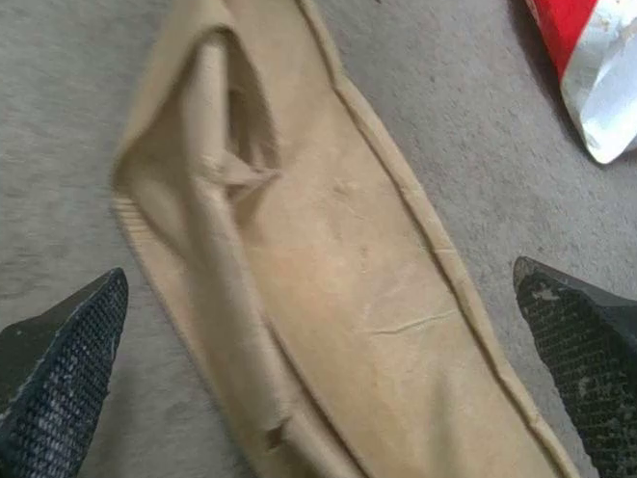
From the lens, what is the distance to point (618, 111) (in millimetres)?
335

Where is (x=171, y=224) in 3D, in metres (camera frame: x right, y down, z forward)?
(-0.052, -0.004, 0.161)

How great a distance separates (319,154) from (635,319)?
13.2 centimetres

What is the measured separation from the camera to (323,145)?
0.21m

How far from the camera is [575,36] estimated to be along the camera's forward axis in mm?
320

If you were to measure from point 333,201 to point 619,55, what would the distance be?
23.5 centimetres

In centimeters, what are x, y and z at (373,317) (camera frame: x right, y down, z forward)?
(2.2, 2.4, 19.4)

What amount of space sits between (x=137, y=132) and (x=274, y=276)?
6.1cm

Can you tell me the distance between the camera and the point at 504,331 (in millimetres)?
251

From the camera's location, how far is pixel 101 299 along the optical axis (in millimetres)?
103

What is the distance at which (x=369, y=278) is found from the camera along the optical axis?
0.652 feet

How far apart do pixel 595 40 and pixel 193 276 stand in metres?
0.29

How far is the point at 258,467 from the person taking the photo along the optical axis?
160 millimetres

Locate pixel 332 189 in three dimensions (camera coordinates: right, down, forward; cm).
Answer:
(0.6, -1.6, 20.3)

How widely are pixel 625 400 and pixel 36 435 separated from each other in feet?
0.35

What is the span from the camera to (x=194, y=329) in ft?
0.53

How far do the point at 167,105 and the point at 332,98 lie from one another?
0.09 metres

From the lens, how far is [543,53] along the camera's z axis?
0.35 m
